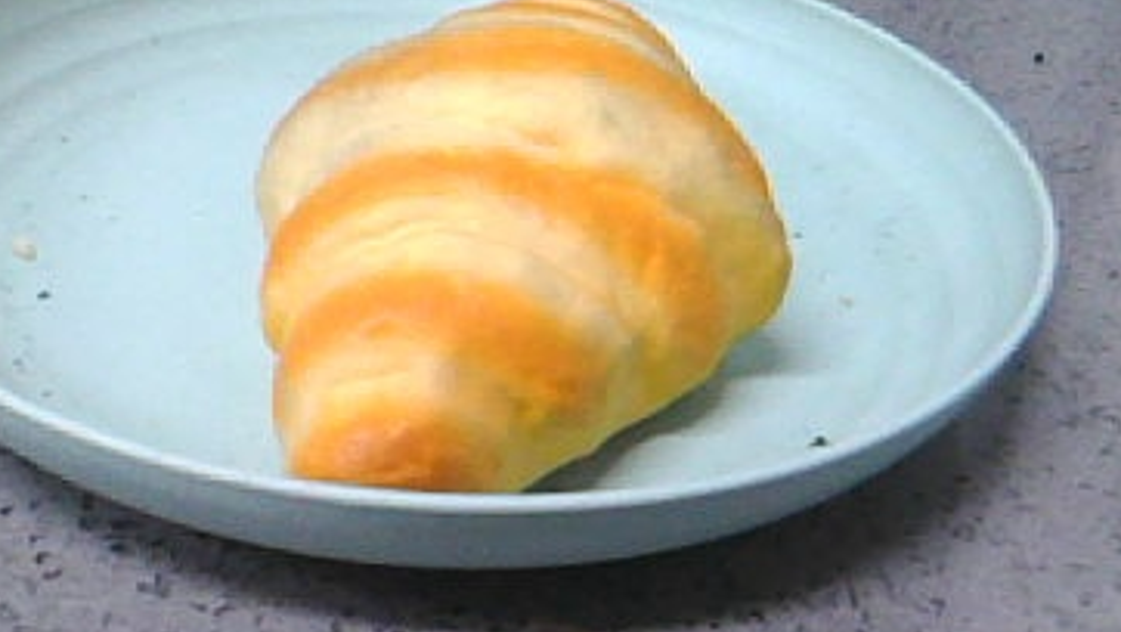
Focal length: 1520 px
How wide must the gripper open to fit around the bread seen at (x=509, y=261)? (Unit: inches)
3.1 inches
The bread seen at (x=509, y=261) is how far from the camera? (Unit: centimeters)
20.2 centimeters
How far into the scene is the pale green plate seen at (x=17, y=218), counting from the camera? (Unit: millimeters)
263 millimeters
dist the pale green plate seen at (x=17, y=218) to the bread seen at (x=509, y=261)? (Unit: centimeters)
10.4 centimeters
